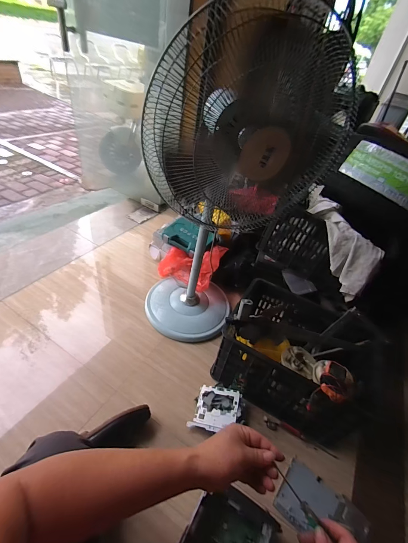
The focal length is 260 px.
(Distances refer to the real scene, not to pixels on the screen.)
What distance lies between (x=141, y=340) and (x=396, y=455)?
3.378 feet

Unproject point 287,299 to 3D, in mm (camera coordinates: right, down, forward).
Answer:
(343, 114, 1078)

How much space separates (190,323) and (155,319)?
0.160 m

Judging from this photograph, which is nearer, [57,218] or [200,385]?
[200,385]

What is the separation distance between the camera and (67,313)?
114.0cm

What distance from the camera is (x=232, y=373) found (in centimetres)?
94.6

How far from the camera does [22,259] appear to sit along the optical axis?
1363 mm

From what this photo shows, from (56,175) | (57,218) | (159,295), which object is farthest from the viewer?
(56,175)

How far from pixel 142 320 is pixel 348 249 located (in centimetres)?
90.0

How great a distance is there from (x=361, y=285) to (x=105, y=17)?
1969 mm

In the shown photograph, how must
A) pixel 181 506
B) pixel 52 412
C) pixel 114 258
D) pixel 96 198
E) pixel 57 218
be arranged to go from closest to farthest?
1. pixel 181 506
2. pixel 52 412
3. pixel 114 258
4. pixel 57 218
5. pixel 96 198

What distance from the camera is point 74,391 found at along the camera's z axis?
3.001 feet

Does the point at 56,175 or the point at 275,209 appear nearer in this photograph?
the point at 275,209

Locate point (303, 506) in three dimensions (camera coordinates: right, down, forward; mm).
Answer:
(140, 331, 370)

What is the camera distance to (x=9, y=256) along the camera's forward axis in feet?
4.520

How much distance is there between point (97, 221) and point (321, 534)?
1759 mm

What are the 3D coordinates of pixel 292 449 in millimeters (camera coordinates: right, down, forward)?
(304, 613, 904)

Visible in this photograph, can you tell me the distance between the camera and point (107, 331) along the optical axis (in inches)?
43.83

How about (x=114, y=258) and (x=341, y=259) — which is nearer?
(x=341, y=259)

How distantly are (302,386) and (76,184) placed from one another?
94.01 inches

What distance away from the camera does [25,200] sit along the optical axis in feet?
6.672

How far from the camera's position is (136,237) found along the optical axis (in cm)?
164.5

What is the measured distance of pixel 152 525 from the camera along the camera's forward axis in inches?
27.37
